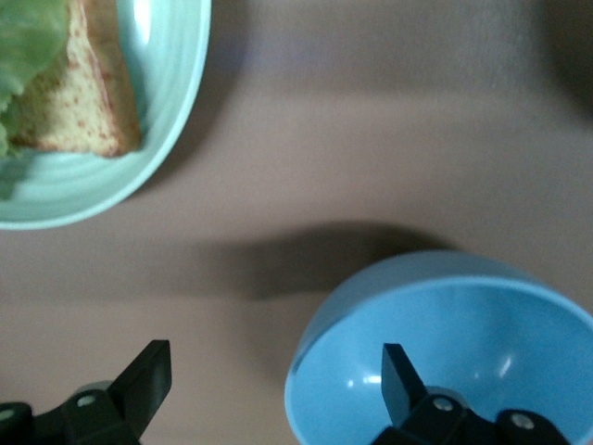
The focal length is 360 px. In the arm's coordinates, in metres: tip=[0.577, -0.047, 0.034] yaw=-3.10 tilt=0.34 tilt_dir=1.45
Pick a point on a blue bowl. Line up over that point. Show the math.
Blue bowl: pixel (481, 324)
Spot straight below the gripper: (285, 305)
Gap right in the image ≈ 0.108 m
Gap up in the image ≈ -0.007 m
Image right, in the arm's axes = (cos(yaw), sin(yaw)) = (cos(-3.10), sin(-3.10)) = (-0.999, -0.042)
Image up, in the arm's axes = (-sin(yaw), cos(yaw)) = (0.042, -0.999)
Move = gap right × image right + gap up × image up = 0.108 × (-0.999, -0.042) + (-0.007) × (0.042, -0.999) = (-0.108, 0.002) m
Target = tip + move = (0.577, -0.047) + (-0.108, 0.002) = (0.469, -0.045) m
Distance to move = √((-0.108)² + 0.002²) = 0.108 m
Lined up before moving (within 0.02 m)? 0.108 ≥ 0.02, so no
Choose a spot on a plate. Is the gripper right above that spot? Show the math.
Plate: pixel (102, 177)
Spot straight below the gripper: (285, 305)
Gap right in the image ≈ -0.078 m
Gap up in the image ≈ 0.080 m
Image right, in the arm's axes = (cos(yaw), sin(yaw)) = (cos(-3.10), sin(-3.10)) = (-0.999, -0.042)
Image up, in the arm's axes = (-sin(yaw), cos(yaw)) = (0.042, -0.999)
Move = gap right × image right + gap up × image up = -0.078 × (-0.999, -0.042) + 0.080 × (0.042, -0.999) = (0.081, -0.077) m
Target = tip + move = (0.577, -0.047) + (0.081, -0.077) = (0.658, -0.124) m
Distance to move = √(0.081² + (-0.077)²) = 0.112 m
Lined up (within 0.02 m)? 0.112 ≥ 0.02, so no
